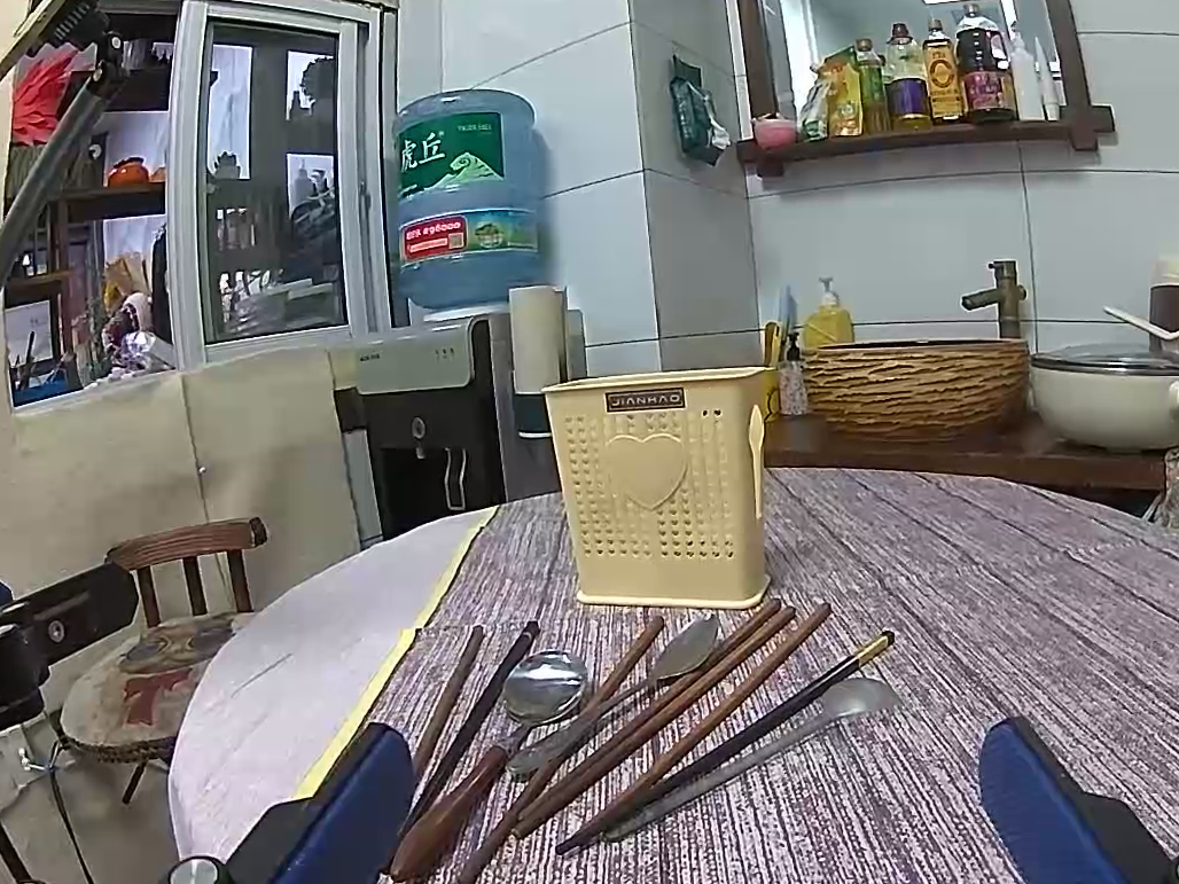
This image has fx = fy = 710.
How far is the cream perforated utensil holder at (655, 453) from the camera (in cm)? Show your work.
True size ≈ 13.5 cm
Opposite edges: (562, 487), (763, 487)
Size in pixels = 763 - 562 = 201 px
Depth = focal length · true size / size in pixels = 710 · 13.5 / 201 = 47.7 cm
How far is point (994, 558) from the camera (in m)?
0.501
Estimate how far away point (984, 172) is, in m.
1.150
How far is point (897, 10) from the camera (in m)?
1.110
